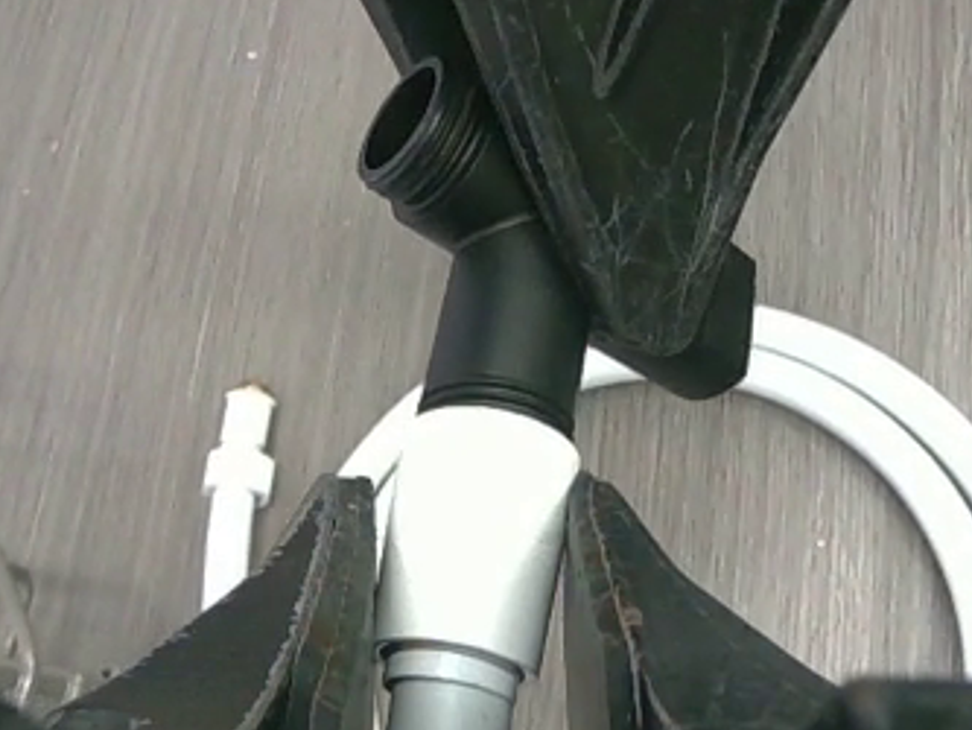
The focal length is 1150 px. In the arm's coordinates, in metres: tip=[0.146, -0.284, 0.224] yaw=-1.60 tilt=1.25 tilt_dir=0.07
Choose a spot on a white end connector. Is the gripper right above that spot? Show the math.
White end connector: at (474, 489)
Where the gripper would land: (473, 502)
Error right in the picture ≈ 0.006 m
Error up in the picture ≈ -0.004 m
Picture right, in the arm's axes = (cos(yaw), sin(yaw)) = (cos(-1.60), sin(-1.60)) = (-0.029, -1.000)
Picture up, in the arm's axes = (-sin(yaw), cos(yaw)) = (1.000, -0.029)
Move = error right × picture right + error up × picture up = 0.006 × (-0.029, -1.000) + (-0.004) × (1.000, -0.029) = (-0.004, -0.006) m
Goal = tip + move = (0.146, -0.284) + (-0.004, -0.006) = (0.142, -0.290) m
Distance to move = √((-0.004)² + (-0.006)²) = 0.007 m
Lined up (within 0.02 m)? 0.007 < 0.02, so yes
